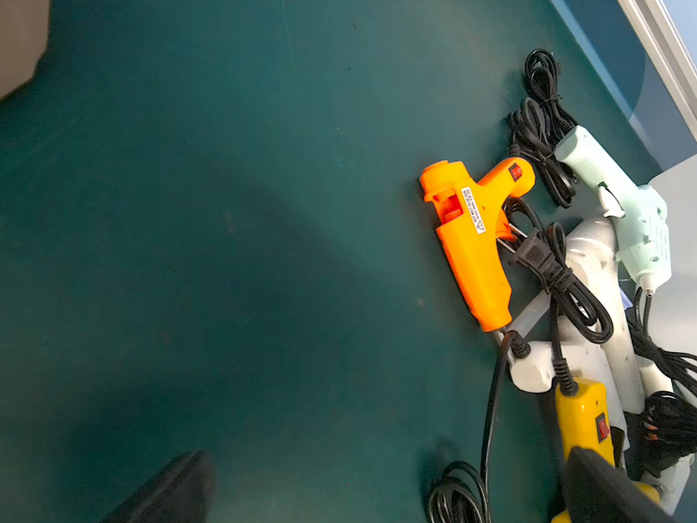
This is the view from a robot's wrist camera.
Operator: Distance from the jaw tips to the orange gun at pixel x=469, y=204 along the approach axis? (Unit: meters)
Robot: 0.129 meters
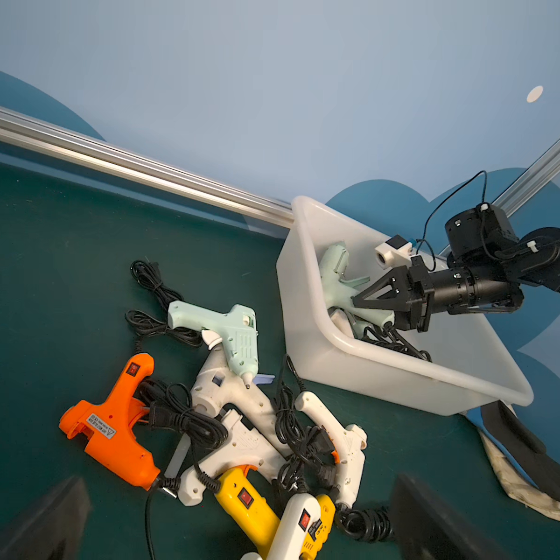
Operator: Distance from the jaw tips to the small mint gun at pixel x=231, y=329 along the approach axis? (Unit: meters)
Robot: 0.242 meters
